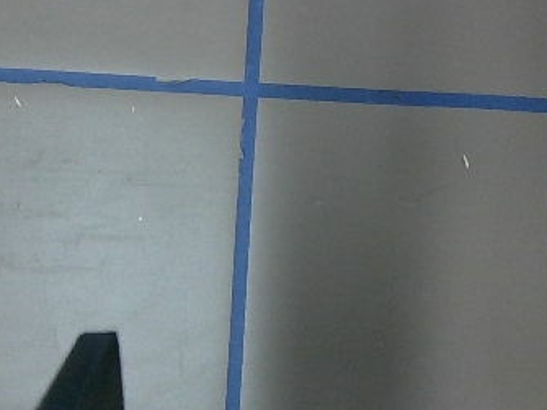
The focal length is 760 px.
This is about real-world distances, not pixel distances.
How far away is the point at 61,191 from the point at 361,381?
9.53 inches

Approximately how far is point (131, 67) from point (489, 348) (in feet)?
1.019

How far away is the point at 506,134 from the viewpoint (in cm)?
51.4

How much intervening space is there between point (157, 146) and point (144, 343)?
0.135 meters

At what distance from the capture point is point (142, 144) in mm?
513

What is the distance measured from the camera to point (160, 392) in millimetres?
534

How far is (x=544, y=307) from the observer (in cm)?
52.9

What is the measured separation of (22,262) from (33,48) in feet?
0.470

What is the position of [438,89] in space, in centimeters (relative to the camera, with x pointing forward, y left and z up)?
(51.0, -11.1, 7.8)

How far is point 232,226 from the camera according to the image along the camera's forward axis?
520mm

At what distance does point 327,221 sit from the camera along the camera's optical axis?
0.520 m

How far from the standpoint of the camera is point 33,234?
519mm

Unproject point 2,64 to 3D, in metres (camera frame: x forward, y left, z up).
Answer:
(0.505, 0.179, 0.093)

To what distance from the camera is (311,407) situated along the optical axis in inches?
21.10

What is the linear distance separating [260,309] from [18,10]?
25.6 cm

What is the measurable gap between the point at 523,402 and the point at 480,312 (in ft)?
0.234

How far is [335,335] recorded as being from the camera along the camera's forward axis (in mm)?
530

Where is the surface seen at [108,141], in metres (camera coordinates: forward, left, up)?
(0.512, 0.110, 0.043)
